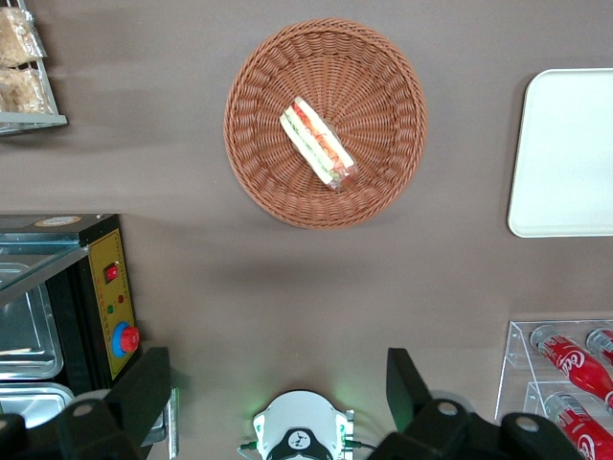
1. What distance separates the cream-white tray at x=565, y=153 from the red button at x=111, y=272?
As the crow flies, the cream-white tray at x=565, y=153 to the red button at x=111, y=272 is 75.9 cm.
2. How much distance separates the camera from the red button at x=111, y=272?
The range from the camera to the red button at x=111, y=272 is 59.2 cm.
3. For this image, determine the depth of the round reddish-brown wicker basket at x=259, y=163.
The range from the camera to the round reddish-brown wicker basket at x=259, y=163 is 58.8 cm.
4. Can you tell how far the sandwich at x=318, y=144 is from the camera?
From the lens, the sandwich at x=318, y=144 is about 50.4 cm away.
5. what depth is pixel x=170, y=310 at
Looking through the camera, pixel x=170, y=310 is about 68.6 cm away.
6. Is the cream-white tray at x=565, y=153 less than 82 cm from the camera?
yes
